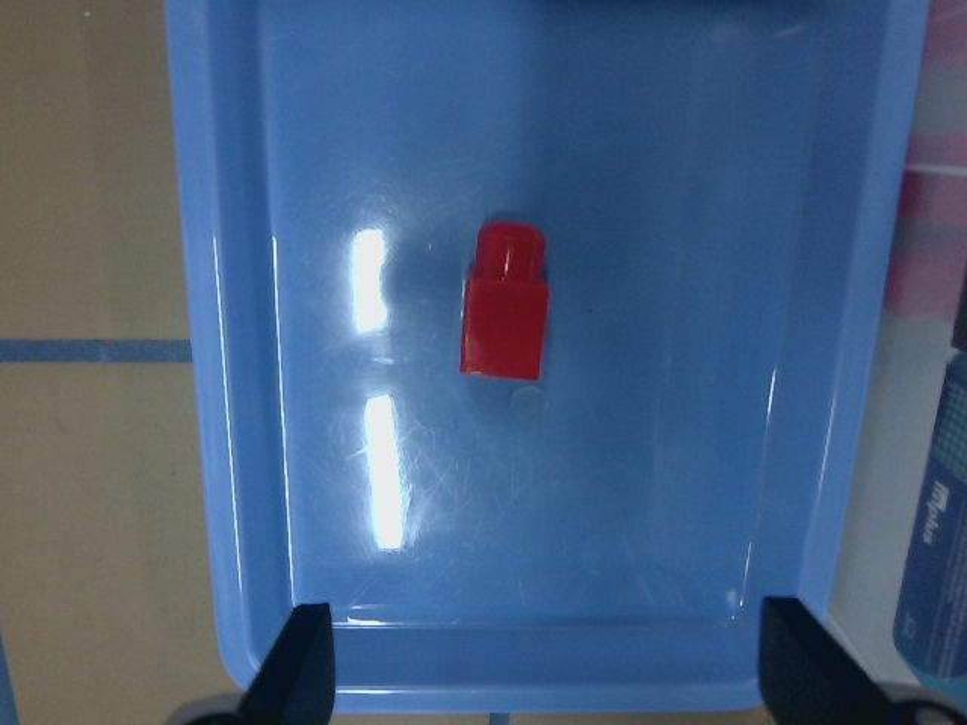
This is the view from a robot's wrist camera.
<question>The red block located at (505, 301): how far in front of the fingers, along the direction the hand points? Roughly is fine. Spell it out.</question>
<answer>Eleven centimetres</answer>
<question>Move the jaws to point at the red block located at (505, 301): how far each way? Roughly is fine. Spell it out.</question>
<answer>Left by one centimetre, up by seven centimetres</answer>
